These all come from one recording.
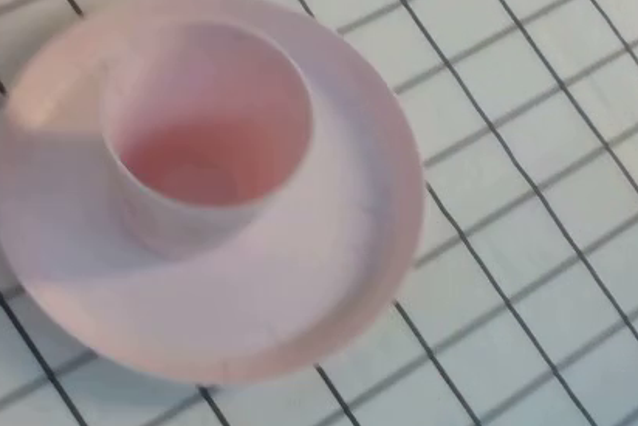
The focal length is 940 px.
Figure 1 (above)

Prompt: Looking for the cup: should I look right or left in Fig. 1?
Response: left

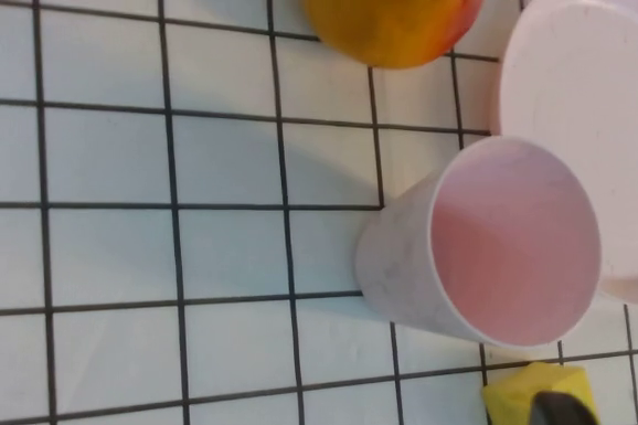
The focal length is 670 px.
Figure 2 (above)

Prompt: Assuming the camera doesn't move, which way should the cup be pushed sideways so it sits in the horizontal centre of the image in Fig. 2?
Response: left

